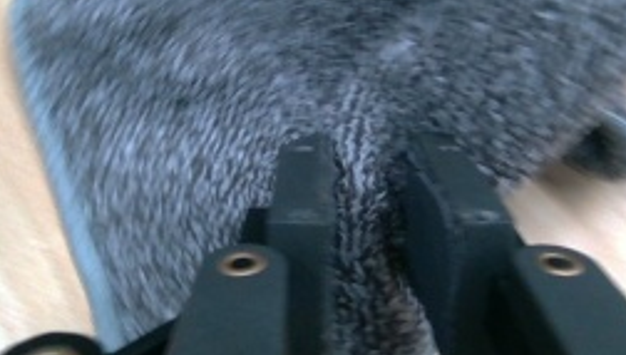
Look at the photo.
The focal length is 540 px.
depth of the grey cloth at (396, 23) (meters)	0.110
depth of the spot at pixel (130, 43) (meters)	0.114
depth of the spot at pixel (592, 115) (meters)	0.103
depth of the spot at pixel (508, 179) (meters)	0.098
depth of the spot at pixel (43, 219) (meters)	0.107
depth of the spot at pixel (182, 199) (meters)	0.099
